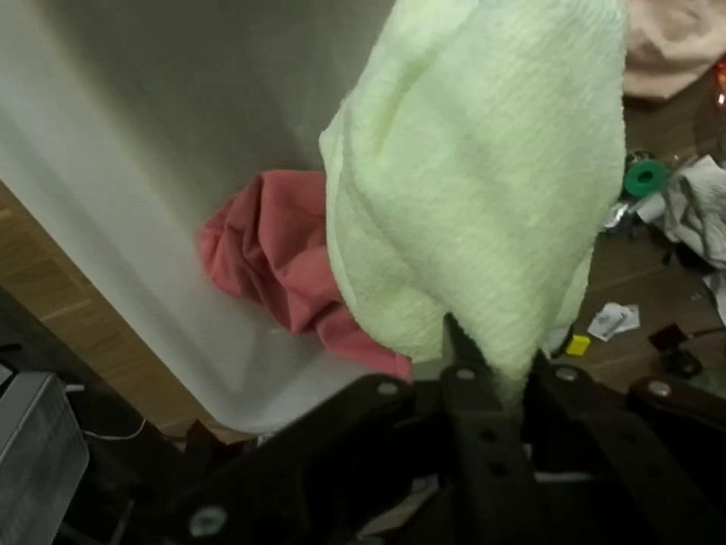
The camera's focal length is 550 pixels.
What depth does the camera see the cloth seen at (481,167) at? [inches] Roughly 4.8 in from the viewpoint.
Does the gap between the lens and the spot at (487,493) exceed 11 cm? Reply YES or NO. NO
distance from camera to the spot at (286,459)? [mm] 98 mm or so.
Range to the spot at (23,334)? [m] The spot at (23,334) sits about 1.850 m away.
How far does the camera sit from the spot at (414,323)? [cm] Its depth is about 16.4 cm.
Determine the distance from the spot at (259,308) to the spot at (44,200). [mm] It comes to 193 mm.
